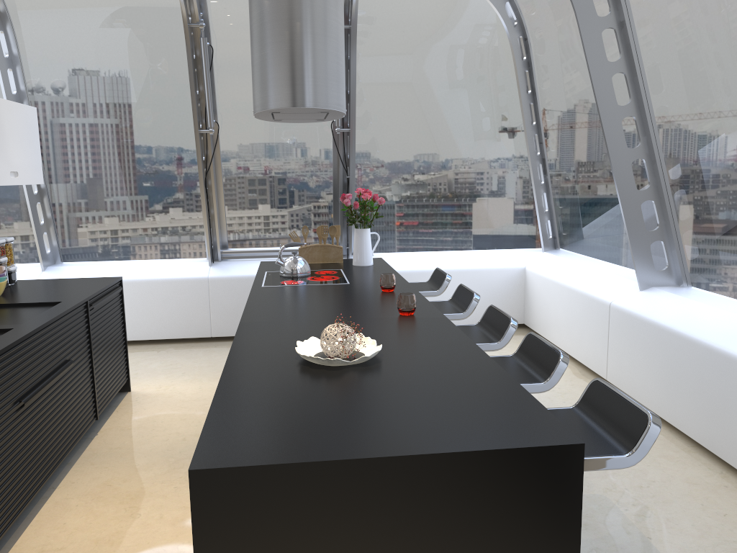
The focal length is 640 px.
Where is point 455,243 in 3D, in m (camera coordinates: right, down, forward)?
(0.91, -0.35, 6.67)

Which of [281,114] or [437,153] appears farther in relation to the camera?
[437,153]

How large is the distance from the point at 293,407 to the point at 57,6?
190 inches

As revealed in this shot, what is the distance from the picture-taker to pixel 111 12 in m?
5.33

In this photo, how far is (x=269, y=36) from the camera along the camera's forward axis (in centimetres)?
370

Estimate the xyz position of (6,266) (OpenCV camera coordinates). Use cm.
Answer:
(-238, -6, 419)

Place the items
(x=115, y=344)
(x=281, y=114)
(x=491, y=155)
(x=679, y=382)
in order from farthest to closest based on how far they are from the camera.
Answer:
1. (x=491, y=155)
2. (x=115, y=344)
3. (x=281, y=114)
4. (x=679, y=382)

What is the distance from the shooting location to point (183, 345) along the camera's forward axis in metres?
5.97

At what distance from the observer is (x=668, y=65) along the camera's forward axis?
390 centimetres

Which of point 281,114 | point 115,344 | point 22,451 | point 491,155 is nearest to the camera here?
point 22,451

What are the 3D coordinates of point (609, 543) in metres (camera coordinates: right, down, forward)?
(1.02, 1.13, 2.69)

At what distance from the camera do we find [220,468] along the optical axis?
1.55 m

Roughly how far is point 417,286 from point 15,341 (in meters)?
2.67

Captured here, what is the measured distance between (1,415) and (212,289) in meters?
3.33

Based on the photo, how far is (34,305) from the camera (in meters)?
3.67

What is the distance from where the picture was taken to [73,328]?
355cm

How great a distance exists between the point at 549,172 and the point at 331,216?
2.21m

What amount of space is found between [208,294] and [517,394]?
4.41 metres

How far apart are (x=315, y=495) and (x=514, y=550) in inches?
21.9

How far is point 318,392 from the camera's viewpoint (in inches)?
82.0

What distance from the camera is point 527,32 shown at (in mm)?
5744

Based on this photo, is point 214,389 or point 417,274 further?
point 417,274

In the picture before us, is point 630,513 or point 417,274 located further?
point 417,274
